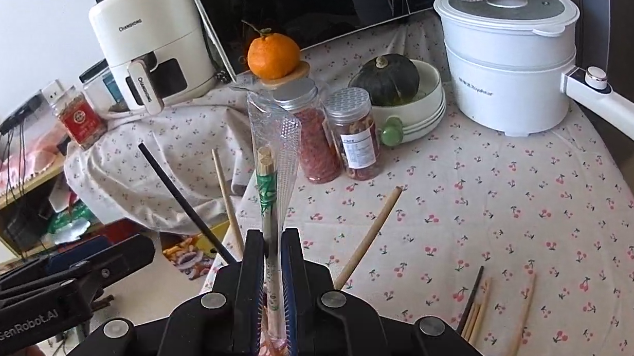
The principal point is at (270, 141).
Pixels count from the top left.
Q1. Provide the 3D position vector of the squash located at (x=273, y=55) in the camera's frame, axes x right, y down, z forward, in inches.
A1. (-0.1, -6.0, 17.9)

